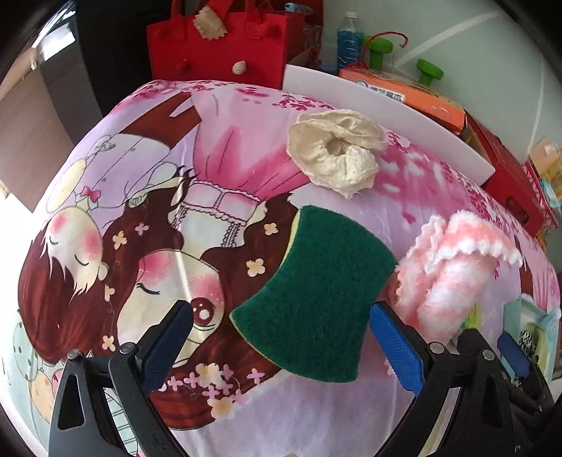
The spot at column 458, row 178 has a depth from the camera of 0.23 m.
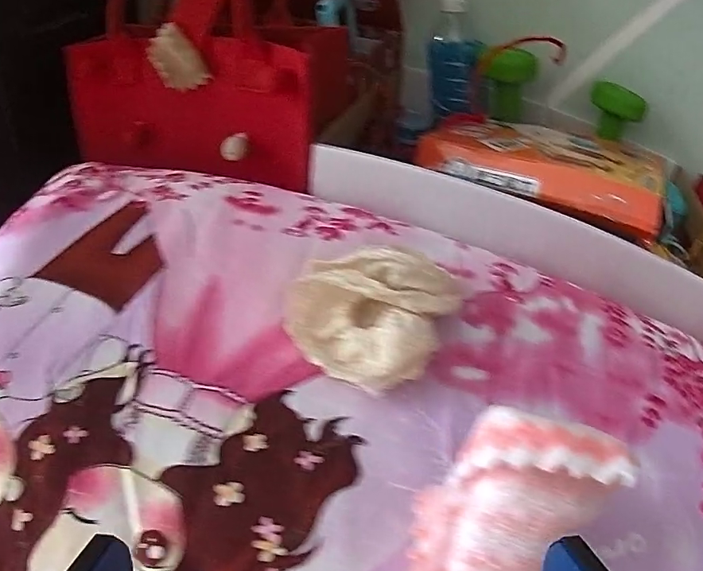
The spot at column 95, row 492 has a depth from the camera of 0.20 m.
